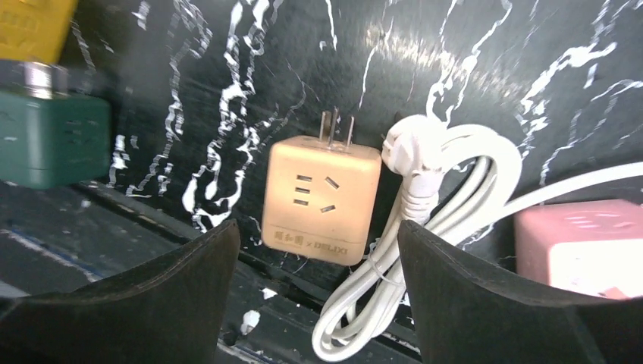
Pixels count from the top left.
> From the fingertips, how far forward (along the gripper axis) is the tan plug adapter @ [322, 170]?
around 2.9cm
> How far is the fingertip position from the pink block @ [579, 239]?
around 12.0cm
